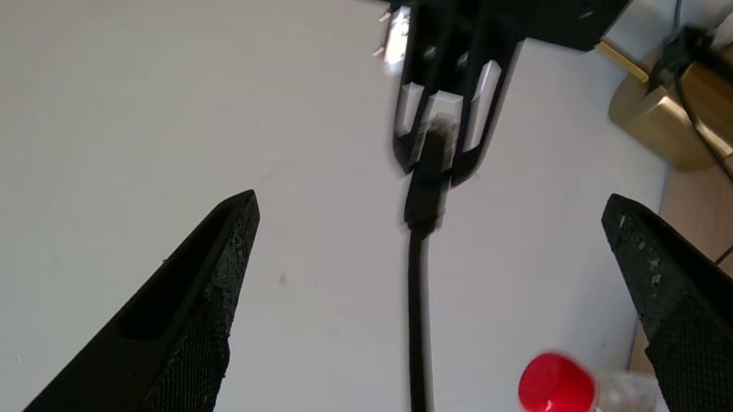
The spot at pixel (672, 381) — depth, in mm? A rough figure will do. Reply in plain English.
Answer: The z-distance from the camera to the spot at pixel (672, 381) is 83 mm.
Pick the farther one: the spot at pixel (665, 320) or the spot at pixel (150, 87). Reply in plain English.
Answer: Depth comparison of the spot at pixel (665, 320) and the spot at pixel (150, 87): the farther is the spot at pixel (150, 87).
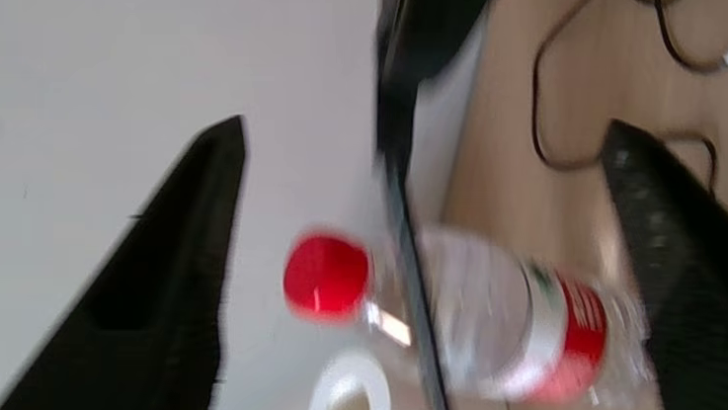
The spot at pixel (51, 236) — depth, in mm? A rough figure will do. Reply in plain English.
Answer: The z-distance from the camera to the spot at pixel (51, 236) is 347 mm.
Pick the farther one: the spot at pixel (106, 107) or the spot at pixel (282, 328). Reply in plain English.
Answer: Depth comparison of the spot at pixel (106, 107) and the spot at pixel (282, 328): the farther is the spot at pixel (282, 328).
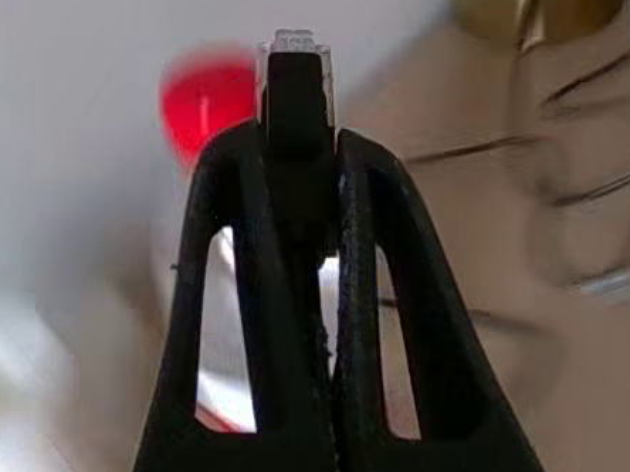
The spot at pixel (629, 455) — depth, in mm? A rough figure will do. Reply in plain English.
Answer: The z-distance from the camera to the spot at pixel (629, 455) is 366 mm.
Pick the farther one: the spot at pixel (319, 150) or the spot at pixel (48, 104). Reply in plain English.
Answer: Depth comparison of the spot at pixel (319, 150) and the spot at pixel (48, 104): the farther is the spot at pixel (48, 104).
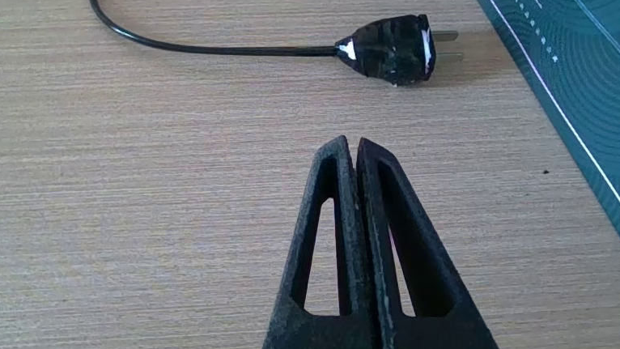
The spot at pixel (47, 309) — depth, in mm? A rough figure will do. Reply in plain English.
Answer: The z-distance from the camera to the spot at pixel (47, 309) is 197 mm.
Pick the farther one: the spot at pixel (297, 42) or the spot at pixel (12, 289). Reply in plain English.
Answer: Depth comparison of the spot at pixel (297, 42) and the spot at pixel (12, 289): the farther is the spot at pixel (297, 42).
